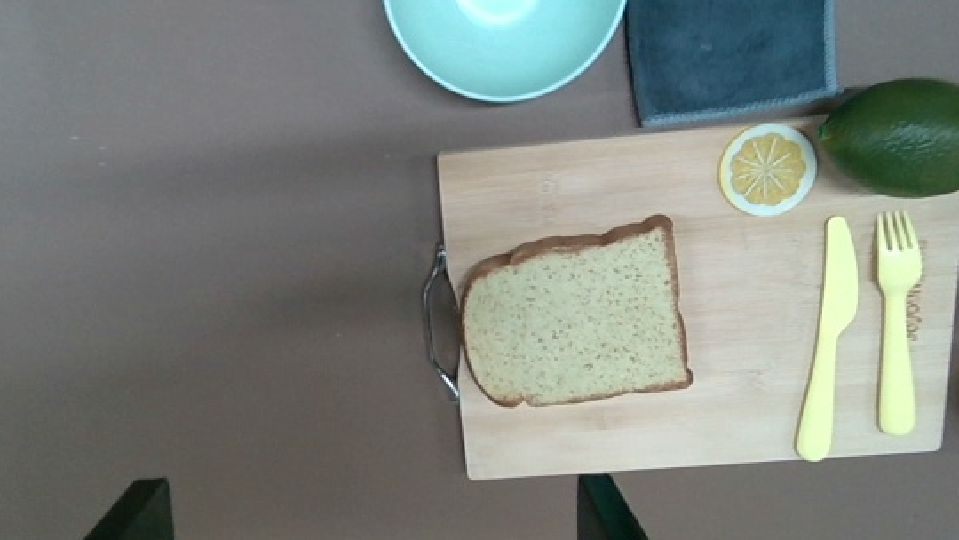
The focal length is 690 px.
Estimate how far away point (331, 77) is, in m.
0.44
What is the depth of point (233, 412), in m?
0.50
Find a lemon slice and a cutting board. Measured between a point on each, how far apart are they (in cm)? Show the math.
Lemon slice: at (766, 174), depth ≈ 42.7 cm
Cutting board: at (750, 272), depth ≈ 44.8 cm
Difference in the image plane ≈ 6.2 cm
Depth difference = 44.8 − 42.7 = 2.1 cm
Straight-line distance = √(difference in the image plane² + depth difference²) = √(6.2² + 2.1²) = 6.5 cm
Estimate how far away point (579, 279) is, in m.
0.44
